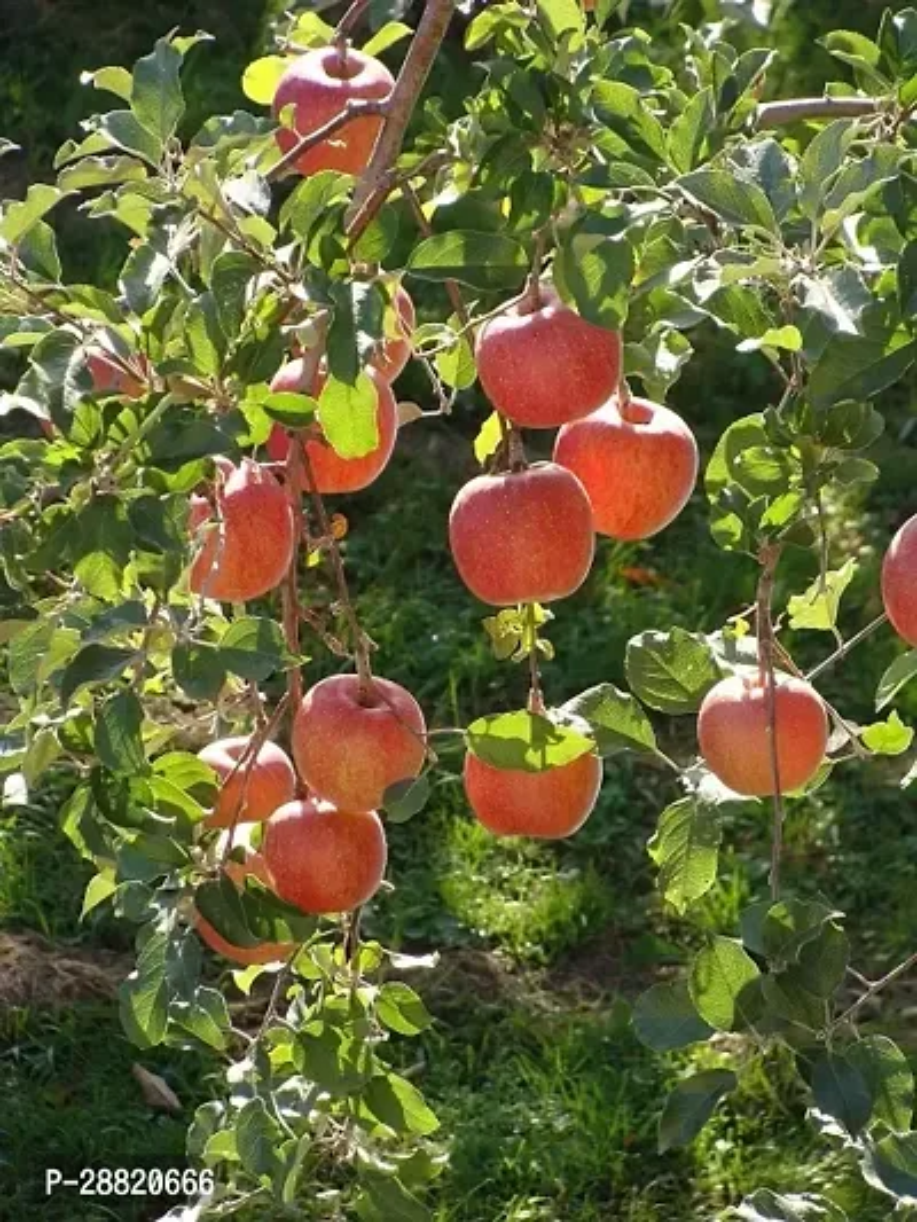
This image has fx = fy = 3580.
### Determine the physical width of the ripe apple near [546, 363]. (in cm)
~8.2 centimeters.

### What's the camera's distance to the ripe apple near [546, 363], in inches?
~79.6 inches.

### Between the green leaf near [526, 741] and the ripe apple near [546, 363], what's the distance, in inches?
~10.1 inches.

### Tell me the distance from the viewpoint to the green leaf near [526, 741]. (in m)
~2.158 meters.

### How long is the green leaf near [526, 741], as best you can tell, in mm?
~76 millimeters.

